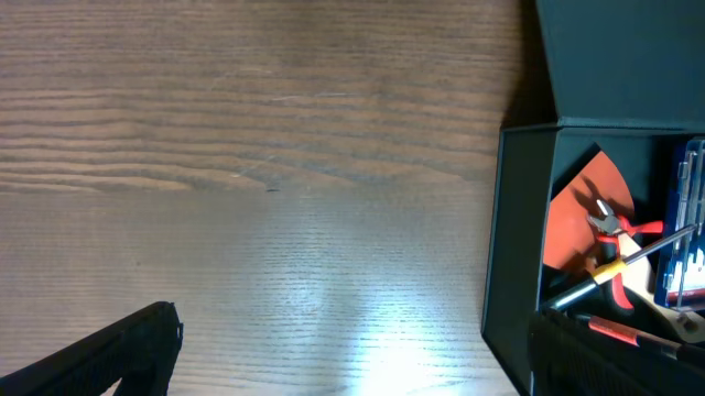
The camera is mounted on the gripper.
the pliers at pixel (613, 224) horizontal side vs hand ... Right
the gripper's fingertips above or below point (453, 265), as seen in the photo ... Below
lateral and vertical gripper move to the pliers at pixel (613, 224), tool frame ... 19.1 centimetres right, then 6.1 centimetres down
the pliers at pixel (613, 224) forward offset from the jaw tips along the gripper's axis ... 15.6 centimetres
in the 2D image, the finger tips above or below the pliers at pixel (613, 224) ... Below
